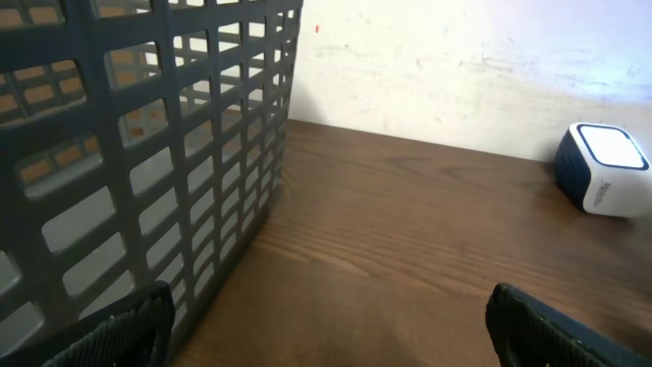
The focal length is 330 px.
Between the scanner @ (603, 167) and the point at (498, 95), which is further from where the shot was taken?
point at (498, 95)
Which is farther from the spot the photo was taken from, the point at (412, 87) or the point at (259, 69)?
point at (412, 87)
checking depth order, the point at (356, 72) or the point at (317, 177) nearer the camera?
point at (317, 177)
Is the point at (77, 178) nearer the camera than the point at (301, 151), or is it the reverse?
point at (77, 178)
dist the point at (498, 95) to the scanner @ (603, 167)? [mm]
182
